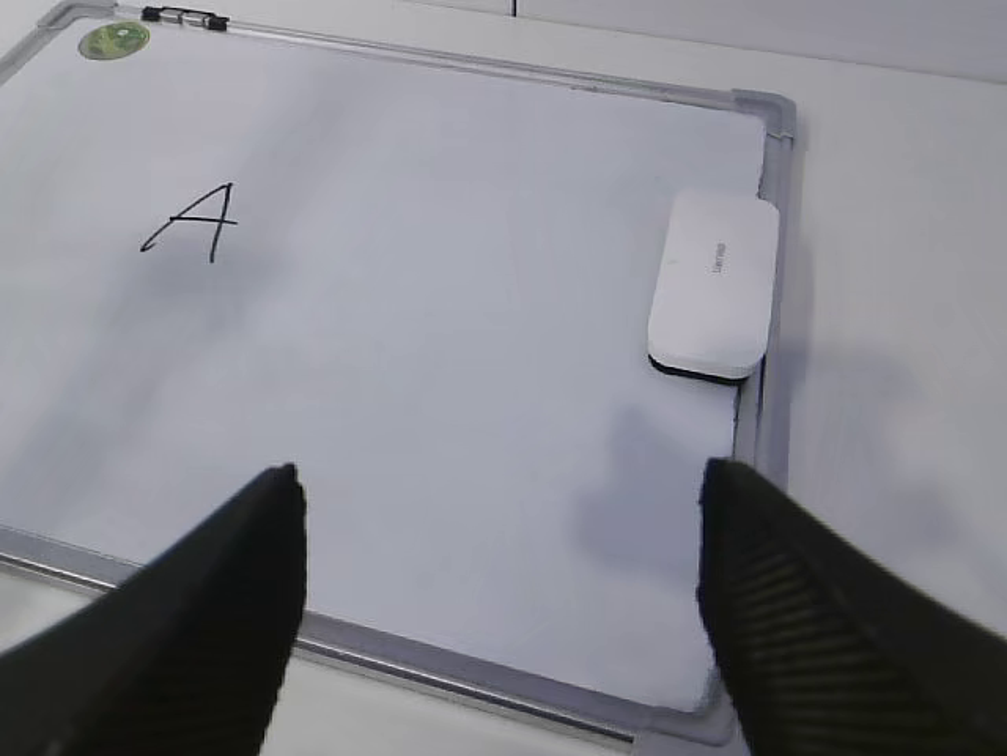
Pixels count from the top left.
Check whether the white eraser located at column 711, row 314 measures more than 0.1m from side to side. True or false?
false
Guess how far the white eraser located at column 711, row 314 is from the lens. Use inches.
roughly 16.3in
